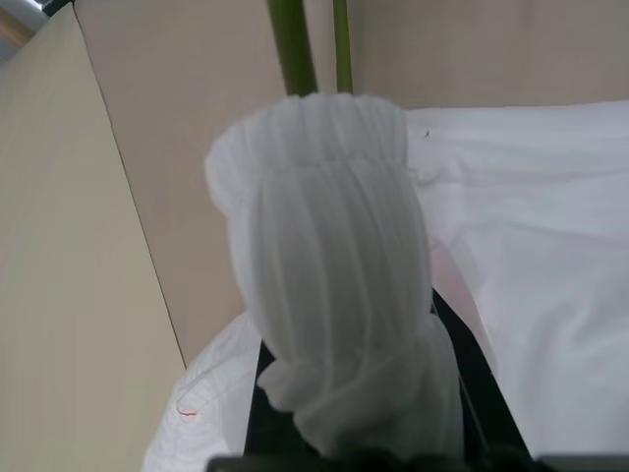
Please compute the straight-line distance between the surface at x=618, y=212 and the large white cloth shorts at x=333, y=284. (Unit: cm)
19.9 centimeters.
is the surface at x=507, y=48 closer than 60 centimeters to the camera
Yep.
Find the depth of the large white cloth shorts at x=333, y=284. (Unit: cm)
7.3 centimeters.
